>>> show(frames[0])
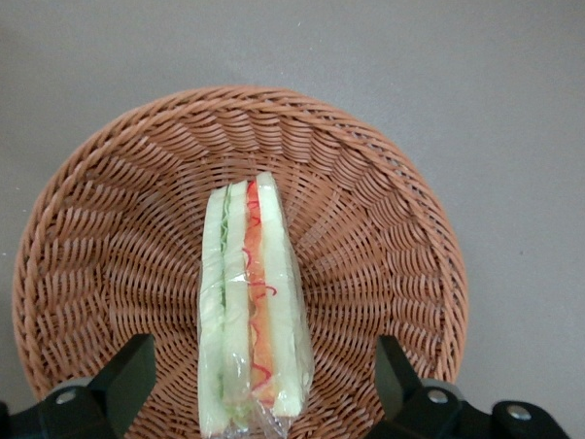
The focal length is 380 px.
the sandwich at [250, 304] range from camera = 19.4 centimeters
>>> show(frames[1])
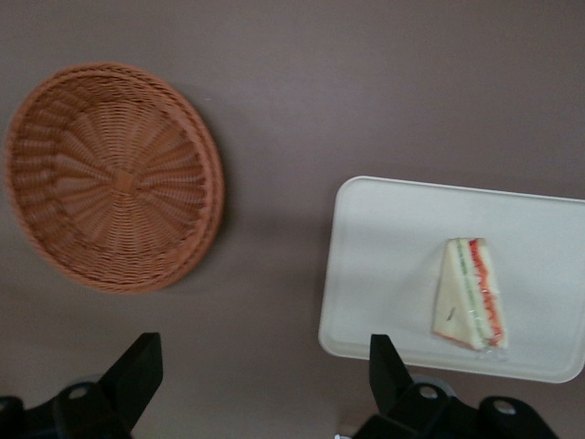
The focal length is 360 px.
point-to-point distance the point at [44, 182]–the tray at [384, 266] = 48.8 centimeters
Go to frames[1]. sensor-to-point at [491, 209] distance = 47.5 centimeters
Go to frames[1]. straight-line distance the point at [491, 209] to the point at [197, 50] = 44.3 centimeters
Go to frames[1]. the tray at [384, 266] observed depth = 50.0 centimeters
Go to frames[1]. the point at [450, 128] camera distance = 45.8 centimeters
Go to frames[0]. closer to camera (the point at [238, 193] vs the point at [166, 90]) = the point at [238, 193]
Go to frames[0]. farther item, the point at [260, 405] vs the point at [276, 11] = the point at [276, 11]
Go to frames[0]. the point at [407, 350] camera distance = 26.7 centimeters
